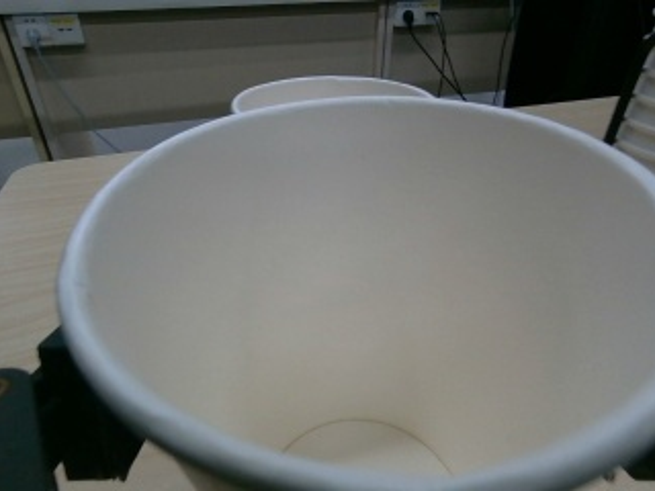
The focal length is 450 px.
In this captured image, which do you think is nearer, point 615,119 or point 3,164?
point 615,119

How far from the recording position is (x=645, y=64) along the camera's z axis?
256mm

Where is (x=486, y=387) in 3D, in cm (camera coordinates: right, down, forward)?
(4.2, 3.8, 12.0)

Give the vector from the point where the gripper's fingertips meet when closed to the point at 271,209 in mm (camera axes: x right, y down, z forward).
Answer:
(-22, -17, 6)

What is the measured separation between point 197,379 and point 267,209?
0.153 ft

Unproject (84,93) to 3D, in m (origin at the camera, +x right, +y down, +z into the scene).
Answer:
(-0.828, -0.521, 1.484)

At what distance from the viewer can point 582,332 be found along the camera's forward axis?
0.086 m

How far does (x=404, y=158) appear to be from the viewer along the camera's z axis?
0.396 ft

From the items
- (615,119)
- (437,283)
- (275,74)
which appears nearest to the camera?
(437,283)

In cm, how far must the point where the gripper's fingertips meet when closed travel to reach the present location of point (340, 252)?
2.2

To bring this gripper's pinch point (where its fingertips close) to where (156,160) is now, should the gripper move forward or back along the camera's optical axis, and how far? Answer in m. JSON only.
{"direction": "back", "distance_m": 0.024}

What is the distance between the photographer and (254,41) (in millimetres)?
1555

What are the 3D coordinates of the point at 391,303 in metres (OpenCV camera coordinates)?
(0.020, 0.019, 0.142)

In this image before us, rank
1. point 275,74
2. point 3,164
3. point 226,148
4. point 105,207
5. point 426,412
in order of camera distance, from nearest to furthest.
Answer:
point 105,207 < point 226,148 < point 426,412 < point 275,74 < point 3,164

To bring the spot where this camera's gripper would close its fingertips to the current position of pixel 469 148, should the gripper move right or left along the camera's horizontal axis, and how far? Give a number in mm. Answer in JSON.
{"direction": "right", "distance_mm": 28}

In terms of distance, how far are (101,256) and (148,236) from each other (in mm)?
14

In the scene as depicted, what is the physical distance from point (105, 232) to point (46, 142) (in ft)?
5.643

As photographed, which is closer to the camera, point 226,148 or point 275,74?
point 226,148

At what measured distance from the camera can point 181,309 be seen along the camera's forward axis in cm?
9.5

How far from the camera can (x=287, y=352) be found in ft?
0.468

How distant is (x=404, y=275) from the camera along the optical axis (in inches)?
5.36

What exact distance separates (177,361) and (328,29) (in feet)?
5.591

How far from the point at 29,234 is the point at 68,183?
89 millimetres

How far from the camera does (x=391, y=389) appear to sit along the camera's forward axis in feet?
0.524

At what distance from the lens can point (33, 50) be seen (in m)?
1.381

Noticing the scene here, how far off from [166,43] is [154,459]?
1.596 metres

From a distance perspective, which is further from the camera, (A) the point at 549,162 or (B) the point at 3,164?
(B) the point at 3,164
